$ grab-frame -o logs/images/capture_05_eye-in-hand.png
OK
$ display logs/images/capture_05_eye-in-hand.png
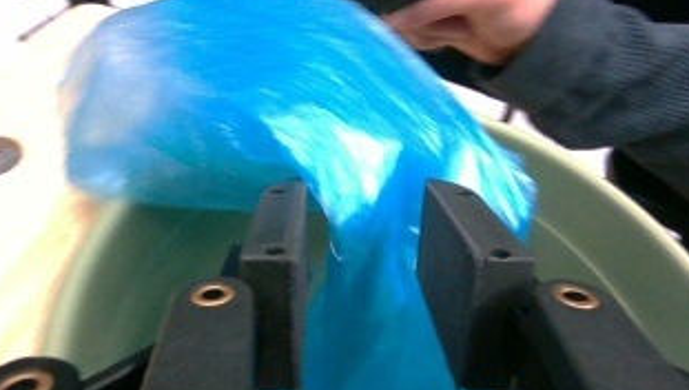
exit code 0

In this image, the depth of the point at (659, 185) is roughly 40.3 centimetres.
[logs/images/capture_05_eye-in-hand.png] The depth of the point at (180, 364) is 5.5 centimetres.
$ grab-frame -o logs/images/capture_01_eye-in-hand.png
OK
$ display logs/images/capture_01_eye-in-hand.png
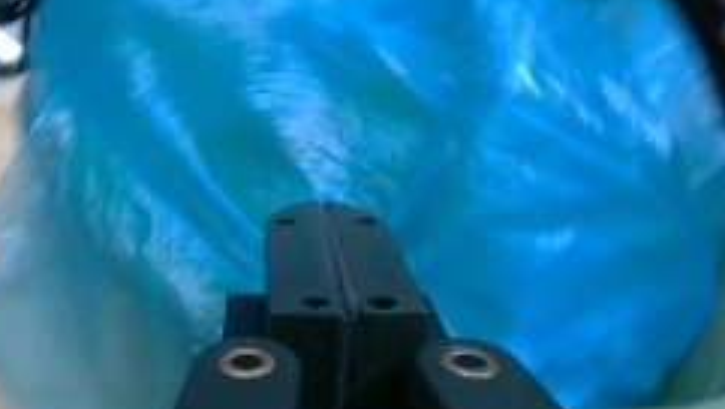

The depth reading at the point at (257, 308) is 8.7 centimetres.
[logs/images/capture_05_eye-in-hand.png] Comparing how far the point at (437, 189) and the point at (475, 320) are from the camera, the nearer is the point at (475, 320).
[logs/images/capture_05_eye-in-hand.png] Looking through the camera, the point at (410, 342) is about 12.3 centimetres away.
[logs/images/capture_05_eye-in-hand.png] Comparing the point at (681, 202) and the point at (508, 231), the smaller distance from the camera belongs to the point at (508, 231).
